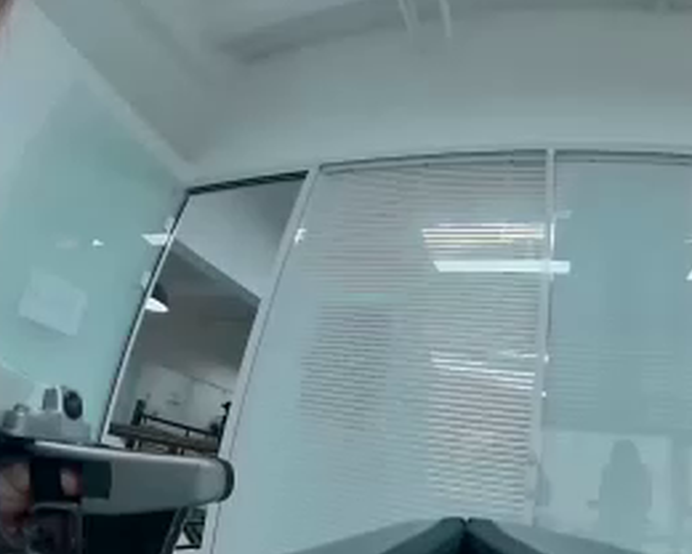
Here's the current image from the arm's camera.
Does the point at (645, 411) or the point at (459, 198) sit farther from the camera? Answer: the point at (459, 198)
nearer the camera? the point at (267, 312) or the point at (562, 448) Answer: the point at (562, 448)
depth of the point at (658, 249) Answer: 112.1 centimeters
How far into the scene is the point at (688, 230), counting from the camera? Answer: 109.9 centimeters
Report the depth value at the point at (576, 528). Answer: 84.9 centimeters
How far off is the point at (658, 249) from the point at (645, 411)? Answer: 59.7 centimeters
